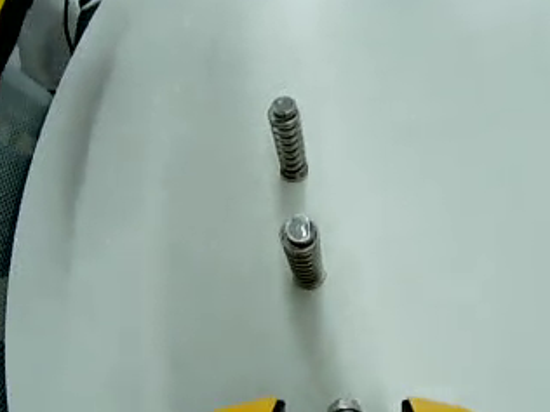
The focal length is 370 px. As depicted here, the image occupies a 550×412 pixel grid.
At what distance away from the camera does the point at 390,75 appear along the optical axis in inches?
9.70

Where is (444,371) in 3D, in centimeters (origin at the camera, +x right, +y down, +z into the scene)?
(8.1, 8.1, 15.3)

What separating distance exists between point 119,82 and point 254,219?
189 millimetres

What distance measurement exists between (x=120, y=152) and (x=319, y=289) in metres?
0.171

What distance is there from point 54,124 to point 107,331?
7.74 inches

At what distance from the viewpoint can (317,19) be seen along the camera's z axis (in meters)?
0.288

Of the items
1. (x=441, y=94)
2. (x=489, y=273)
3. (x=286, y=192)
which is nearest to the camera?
(x=489, y=273)

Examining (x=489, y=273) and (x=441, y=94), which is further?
(x=441, y=94)

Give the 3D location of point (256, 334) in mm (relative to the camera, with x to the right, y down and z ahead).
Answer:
(-11, 64, 177)

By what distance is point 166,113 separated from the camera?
258mm

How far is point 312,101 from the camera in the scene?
0.795 ft

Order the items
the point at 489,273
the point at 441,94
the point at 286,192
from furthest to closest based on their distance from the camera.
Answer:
the point at 441,94
the point at 286,192
the point at 489,273

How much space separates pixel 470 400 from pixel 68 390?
225 millimetres

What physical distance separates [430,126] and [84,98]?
28.4 centimetres

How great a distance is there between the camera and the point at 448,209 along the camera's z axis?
19.2 cm

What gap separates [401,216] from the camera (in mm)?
194

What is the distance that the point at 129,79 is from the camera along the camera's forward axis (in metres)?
0.287

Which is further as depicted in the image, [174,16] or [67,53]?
[67,53]

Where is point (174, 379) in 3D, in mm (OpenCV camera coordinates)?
(-55, 88, 171)

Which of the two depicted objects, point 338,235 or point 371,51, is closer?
point 338,235

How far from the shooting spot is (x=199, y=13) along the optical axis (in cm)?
32.1

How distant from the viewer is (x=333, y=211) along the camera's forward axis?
0.663 ft
